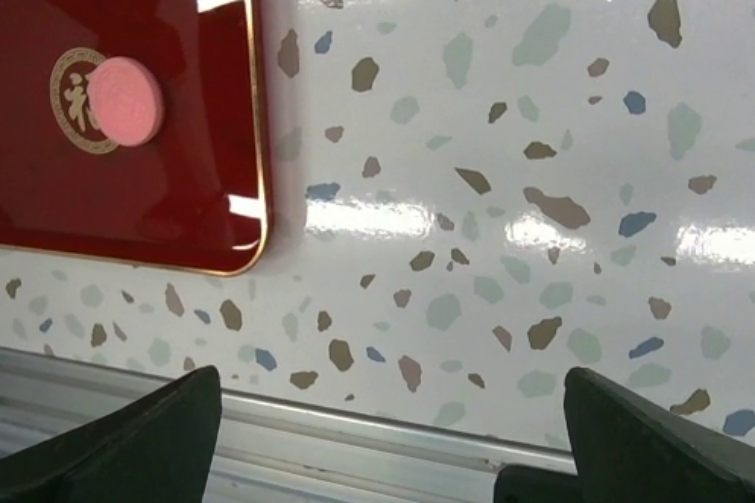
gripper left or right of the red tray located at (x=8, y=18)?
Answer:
right
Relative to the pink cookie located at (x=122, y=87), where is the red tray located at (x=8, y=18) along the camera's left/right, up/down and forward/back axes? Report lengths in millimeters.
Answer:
left 73 mm / up 46 mm / forward 20 mm
